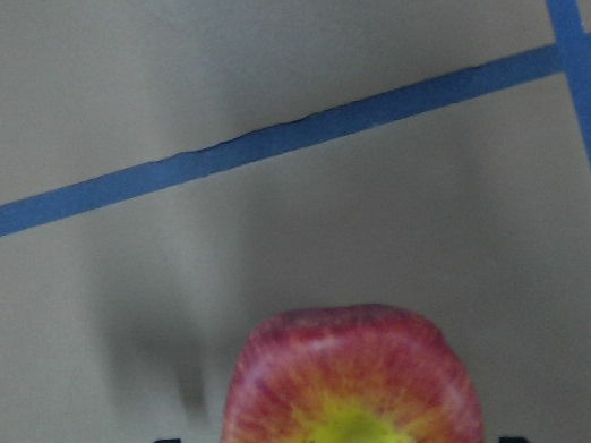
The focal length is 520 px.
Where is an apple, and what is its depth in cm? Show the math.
Position in the image: (352, 420)
Edge pixels: (224, 416), (480, 416)
Apparent span = 480 - 224 = 256 px
Physical span: about 5.9 cm
Distance = focal length * physical span / apparent span = 520 * 5.9 / 256 = 12.0 cm
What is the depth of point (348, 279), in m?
0.176
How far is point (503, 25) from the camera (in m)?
0.171
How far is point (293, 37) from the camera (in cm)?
17.1
